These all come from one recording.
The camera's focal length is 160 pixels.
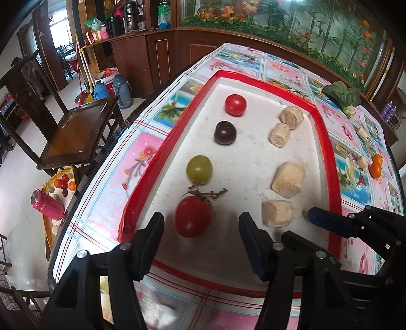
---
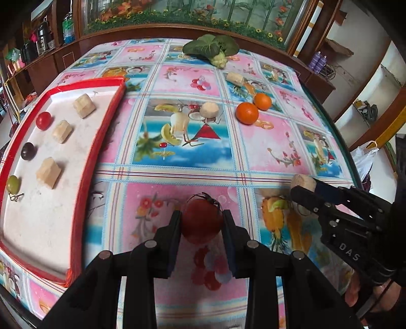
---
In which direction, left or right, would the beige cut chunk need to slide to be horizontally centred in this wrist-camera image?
Right.
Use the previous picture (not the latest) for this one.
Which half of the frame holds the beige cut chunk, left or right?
Right.
